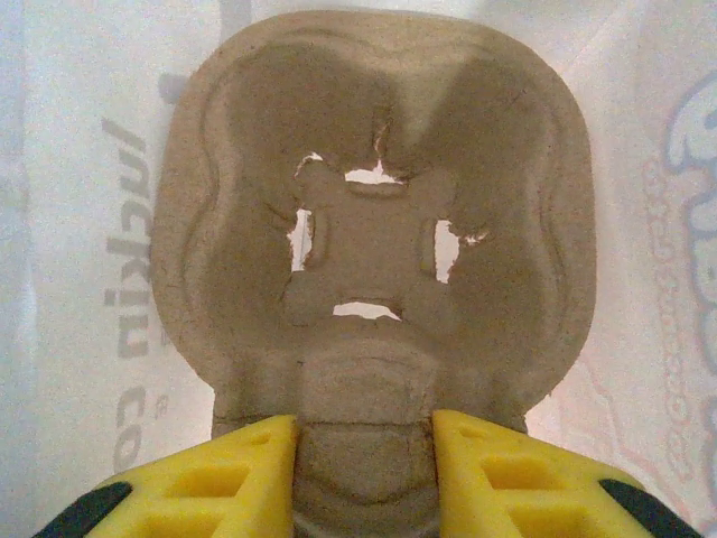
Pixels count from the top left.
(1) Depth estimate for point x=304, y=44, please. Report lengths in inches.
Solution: Estimated at 3.6 in.
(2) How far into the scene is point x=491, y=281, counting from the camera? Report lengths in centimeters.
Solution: 10.4 cm or so.
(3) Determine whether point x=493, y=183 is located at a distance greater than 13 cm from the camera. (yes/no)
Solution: No.
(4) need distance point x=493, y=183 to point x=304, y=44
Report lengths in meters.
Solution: Around 0.052 m, point to point.
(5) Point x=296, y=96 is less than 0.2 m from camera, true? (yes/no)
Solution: Yes.
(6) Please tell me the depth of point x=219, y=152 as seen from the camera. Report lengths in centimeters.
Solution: Looks like 9.2 cm.
